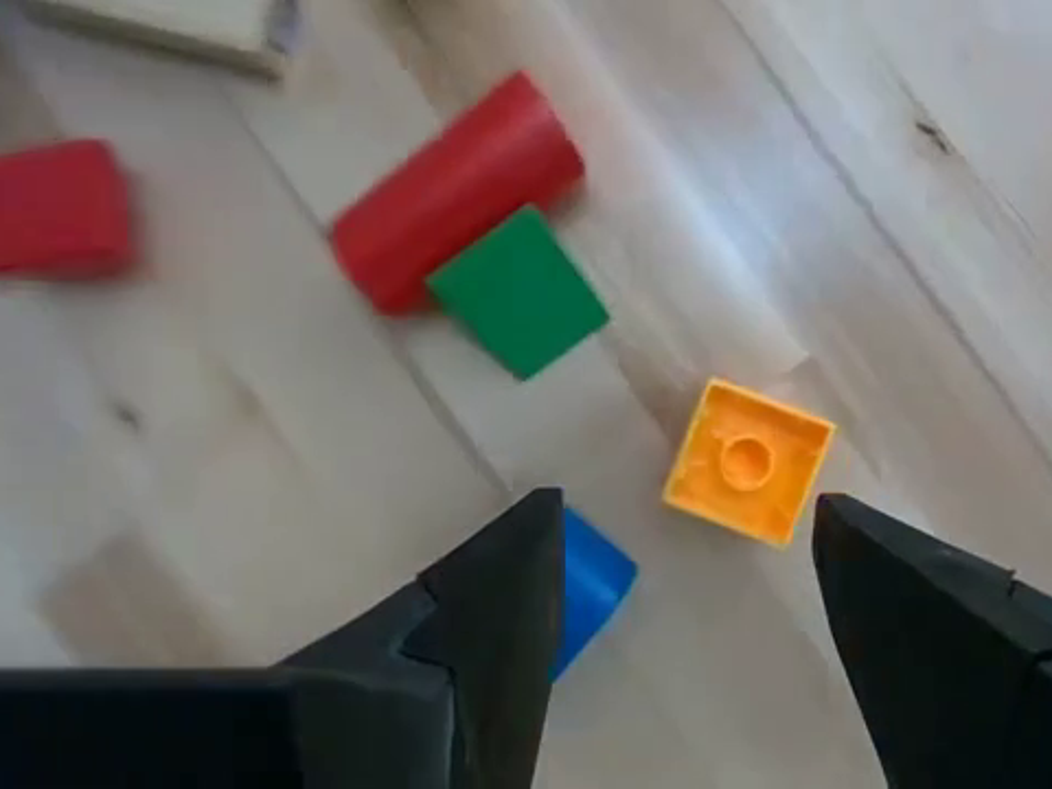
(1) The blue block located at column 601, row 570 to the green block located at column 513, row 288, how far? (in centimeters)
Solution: ~7.2 cm
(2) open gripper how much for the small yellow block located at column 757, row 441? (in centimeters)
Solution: ~3.1 cm
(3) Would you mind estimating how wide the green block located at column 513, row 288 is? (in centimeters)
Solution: ~3.0 cm
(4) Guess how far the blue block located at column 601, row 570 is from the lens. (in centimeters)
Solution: ~17.5 cm
